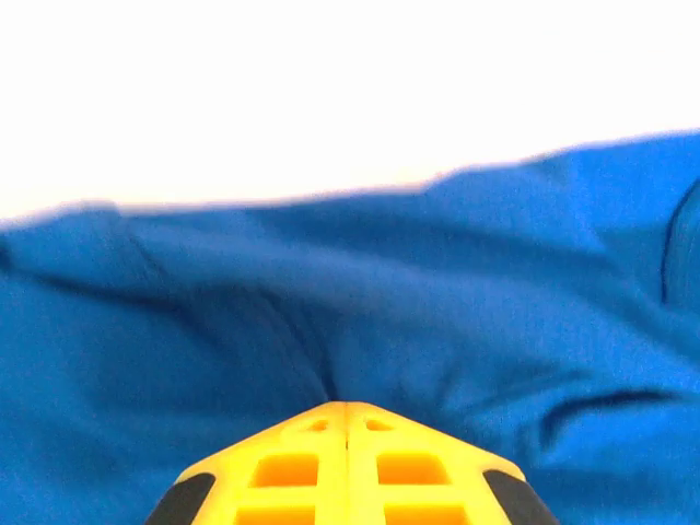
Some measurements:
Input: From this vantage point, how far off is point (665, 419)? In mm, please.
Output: 121
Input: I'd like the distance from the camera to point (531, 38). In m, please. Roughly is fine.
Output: 0.13
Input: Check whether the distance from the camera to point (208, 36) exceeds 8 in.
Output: No
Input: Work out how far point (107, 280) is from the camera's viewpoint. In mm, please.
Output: 107
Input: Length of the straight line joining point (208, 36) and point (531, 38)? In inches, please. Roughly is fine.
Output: 4
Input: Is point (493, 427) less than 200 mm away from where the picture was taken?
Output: Yes
